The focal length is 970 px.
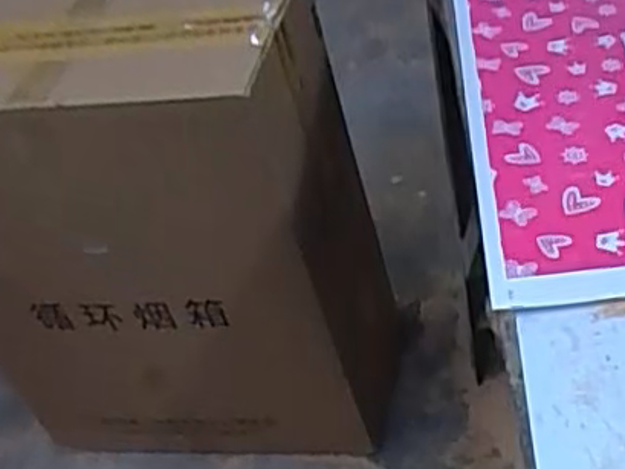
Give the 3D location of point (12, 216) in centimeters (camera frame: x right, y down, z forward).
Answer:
(-30.4, -1.8, 108.1)

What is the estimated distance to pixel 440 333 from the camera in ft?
4.551

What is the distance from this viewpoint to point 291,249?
1.051 meters

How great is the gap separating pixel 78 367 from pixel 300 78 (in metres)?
0.453

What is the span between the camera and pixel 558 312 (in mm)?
473

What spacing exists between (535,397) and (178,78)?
0.612 m

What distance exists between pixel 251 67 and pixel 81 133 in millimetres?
177

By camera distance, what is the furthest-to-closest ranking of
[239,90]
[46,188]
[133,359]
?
[133,359] → [46,188] → [239,90]

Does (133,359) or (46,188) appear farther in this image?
(133,359)

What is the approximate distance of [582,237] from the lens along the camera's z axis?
509 millimetres

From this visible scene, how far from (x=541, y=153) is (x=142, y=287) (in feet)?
2.127

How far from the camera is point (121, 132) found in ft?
3.221

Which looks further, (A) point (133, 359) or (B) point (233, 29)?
(A) point (133, 359)

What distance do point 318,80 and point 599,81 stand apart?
20.87 inches

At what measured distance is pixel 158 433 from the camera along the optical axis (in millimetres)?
1324

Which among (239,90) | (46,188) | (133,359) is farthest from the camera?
(133,359)

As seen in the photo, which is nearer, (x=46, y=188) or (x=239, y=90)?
(x=239, y=90)

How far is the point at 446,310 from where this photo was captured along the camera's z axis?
142.9 centimetres

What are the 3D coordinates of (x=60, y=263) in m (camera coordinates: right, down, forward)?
(-0.266, 0.033, 1.112)

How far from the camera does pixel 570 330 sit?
466 mm

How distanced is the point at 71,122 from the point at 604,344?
67.0cm

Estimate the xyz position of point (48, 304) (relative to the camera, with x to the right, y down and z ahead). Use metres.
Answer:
(-0.292, 0.081, 1.163)

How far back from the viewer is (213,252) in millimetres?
1073
